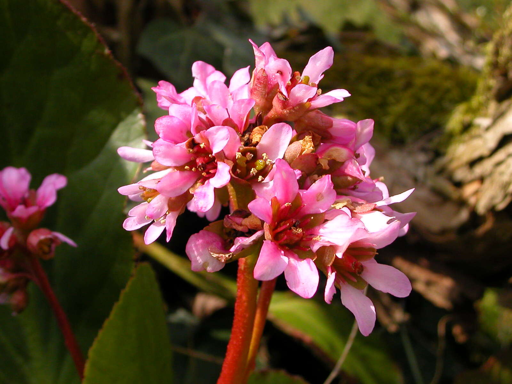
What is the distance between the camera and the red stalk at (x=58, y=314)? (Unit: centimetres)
21.2 cm
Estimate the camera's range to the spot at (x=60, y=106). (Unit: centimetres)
25.1 cm
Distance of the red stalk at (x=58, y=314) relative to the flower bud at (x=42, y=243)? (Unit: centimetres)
2.2 cm
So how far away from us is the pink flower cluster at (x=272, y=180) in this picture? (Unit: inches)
7.0 in
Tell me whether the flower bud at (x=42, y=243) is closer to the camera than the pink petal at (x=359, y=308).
no
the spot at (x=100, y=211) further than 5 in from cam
yes
